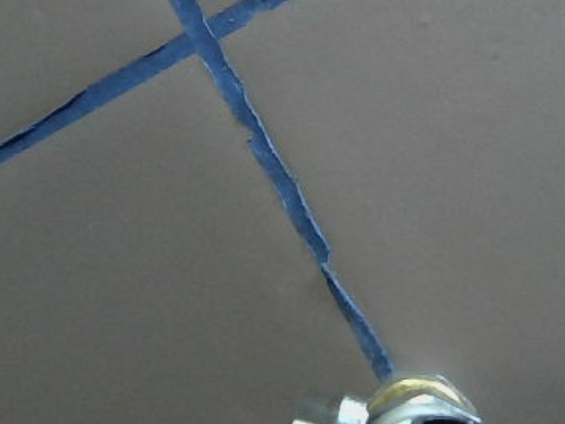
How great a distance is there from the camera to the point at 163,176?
0.30 m

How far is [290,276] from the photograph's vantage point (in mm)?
289

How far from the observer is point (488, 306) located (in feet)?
0.91

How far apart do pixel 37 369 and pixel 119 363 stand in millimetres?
32

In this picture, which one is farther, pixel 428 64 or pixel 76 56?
pixel 76 56

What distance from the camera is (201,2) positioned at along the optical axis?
0.30m

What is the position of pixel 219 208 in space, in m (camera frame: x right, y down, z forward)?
(-0.025, -0.002, 0.294)

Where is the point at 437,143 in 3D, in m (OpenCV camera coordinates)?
(0.061, -0.027, 0.283)

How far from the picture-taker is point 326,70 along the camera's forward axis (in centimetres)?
29.1

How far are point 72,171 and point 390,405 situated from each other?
0.15 m

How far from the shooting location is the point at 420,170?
0.28 m

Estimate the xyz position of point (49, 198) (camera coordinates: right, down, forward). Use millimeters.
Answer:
(-92, -6, 305)

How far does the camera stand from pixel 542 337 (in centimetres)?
27.2

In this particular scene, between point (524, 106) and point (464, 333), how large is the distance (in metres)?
0.09

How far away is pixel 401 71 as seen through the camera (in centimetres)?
28.6

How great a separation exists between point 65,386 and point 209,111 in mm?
119

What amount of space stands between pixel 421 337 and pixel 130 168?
5.22 inches

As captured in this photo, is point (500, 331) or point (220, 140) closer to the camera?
point (500, 331)

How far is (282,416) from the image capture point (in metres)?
0.29

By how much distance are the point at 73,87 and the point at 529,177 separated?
0.612 ft
